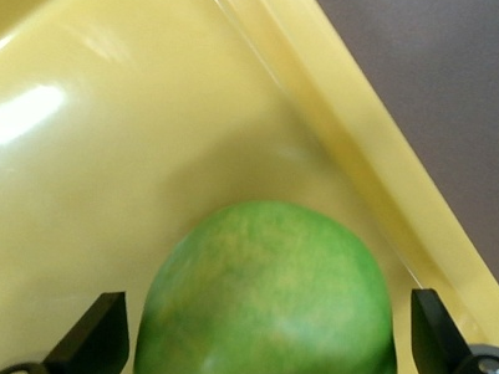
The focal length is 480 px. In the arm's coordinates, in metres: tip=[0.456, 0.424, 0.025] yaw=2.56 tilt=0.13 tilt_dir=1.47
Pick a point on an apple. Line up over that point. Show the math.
Apple: at (264, 316)
Where the gripper would land: (269, 299)
Offset right in the image ≈ -0.002 m
Offset up in the image ≈ 0.021 m (as if seen from straight overhead; perspective puts the point's pixel below the landing spot)
Image right, in the arm's axes = (cos(yaw), sin(yaw)) = (cos(2.56), sin(2.56)) = (-0.836, 0.549)
Image up, in the arm's axes = (-sin(yaw), cos(yaw)) = (-0.549, -0.836)
Move = offset right · image right + offset up · image up = -0.002 · (-0.836, 0.549) + 0.021 · (-0.549, -0.836) = (-0.010, -0.019) m
Goal = tip + move = (0.456, 0.424) + (-0.010, -0.019) = (0.446, 0.405) m
Distance to move = √((-0.010)² + (-0.019)²) = 0.021 m
Lined up already (within 0.02 m)? 0.021 ≥ 0.02, so no
